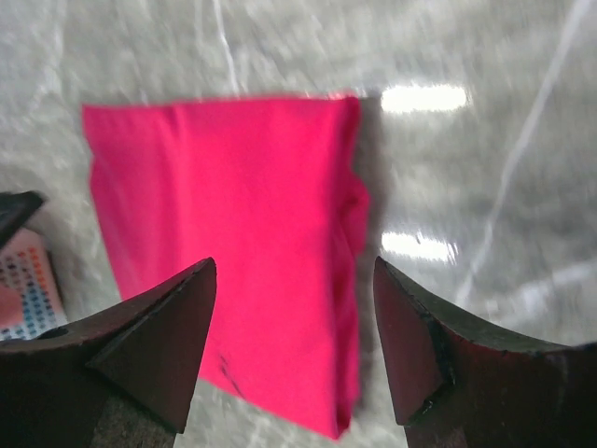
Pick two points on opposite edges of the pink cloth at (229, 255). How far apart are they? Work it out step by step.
Actual size ≈ 20.7 cm
Endpoints: (223, 101), (236, 395)
Size in pixels = √((236 − 223)² + (395 − 101)²) = 294 px
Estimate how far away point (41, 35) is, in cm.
34.4
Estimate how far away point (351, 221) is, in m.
0.193
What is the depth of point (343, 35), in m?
0.180
